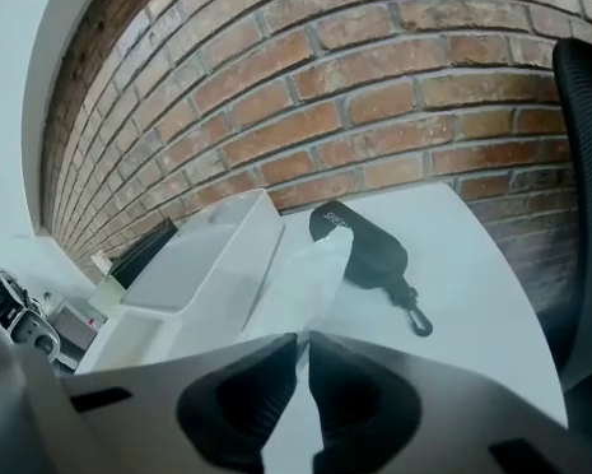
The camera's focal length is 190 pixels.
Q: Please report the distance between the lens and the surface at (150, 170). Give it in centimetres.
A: 42 centimetres from the camera.
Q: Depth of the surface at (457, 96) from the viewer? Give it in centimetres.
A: That's 20 centimetres.
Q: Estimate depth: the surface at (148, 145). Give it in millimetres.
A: The surface at (148, 145) sits about 371 millimetres away.
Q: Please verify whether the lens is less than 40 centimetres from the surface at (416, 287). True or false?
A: True.
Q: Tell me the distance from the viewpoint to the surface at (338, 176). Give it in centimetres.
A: Roughly 33 centimetres from the viewpoint.
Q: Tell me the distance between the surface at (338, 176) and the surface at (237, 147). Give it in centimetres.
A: Just about 20 centimetres.
